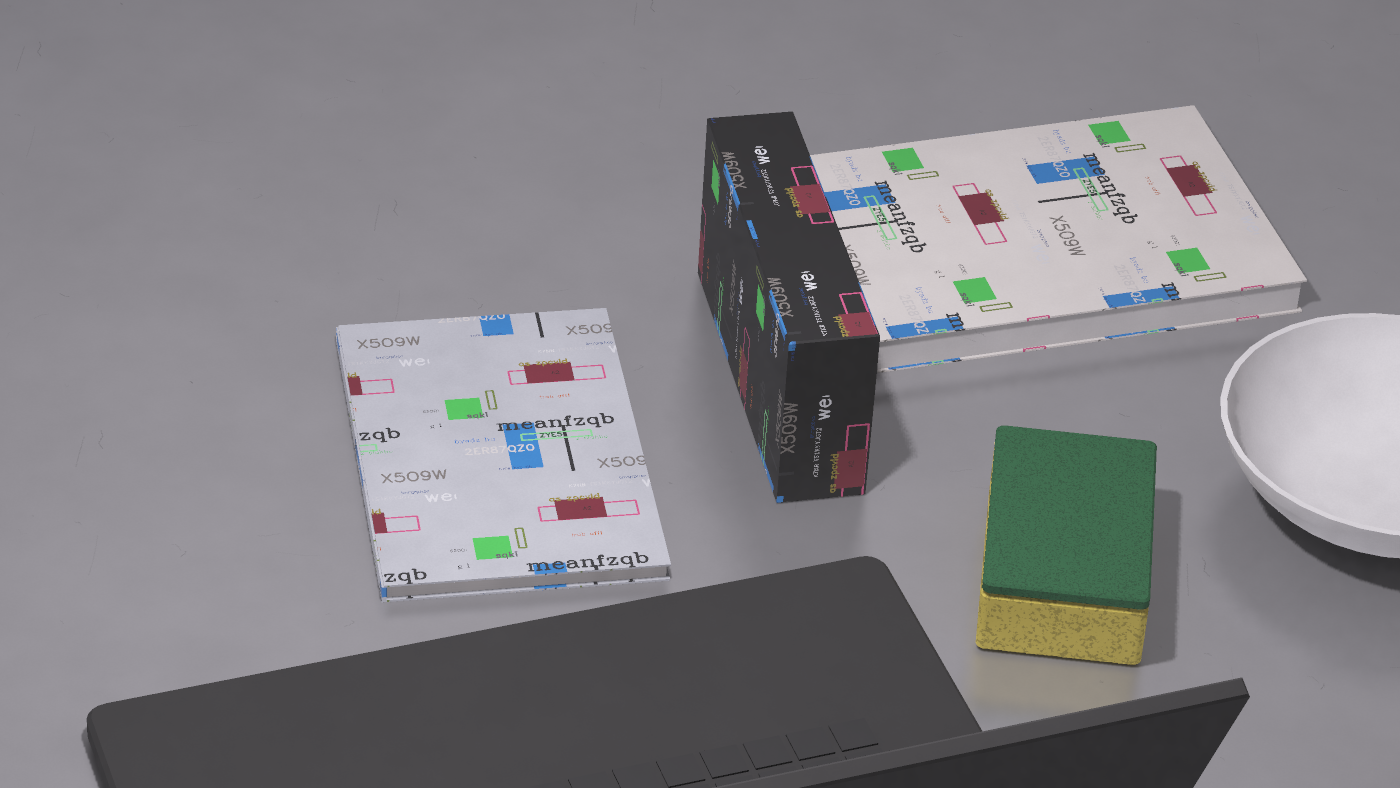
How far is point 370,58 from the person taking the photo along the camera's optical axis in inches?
88.42

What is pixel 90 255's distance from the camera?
6.910ft

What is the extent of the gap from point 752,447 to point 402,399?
16.0 cm

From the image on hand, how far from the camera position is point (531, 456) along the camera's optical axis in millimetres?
1990

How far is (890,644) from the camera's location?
6.232 feet

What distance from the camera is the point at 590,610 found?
1.907 metres

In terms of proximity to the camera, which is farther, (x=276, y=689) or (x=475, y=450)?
(x=475, y=450)

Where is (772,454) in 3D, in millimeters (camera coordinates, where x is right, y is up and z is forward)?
(32, -27, 1986)

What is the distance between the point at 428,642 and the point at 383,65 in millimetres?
449

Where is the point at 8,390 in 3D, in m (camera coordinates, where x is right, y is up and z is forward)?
(-0.314, 0.002, 2.024)

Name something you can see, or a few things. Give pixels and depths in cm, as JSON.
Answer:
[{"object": "book", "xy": [1054, 237], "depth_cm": 212.3}]

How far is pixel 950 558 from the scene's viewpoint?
77.34 inches

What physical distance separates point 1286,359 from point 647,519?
30.9 centimetres

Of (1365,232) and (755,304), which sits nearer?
(755,304)

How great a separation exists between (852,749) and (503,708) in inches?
5.75

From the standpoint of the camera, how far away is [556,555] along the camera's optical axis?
1.938 m

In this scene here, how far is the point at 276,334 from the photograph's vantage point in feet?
6.777
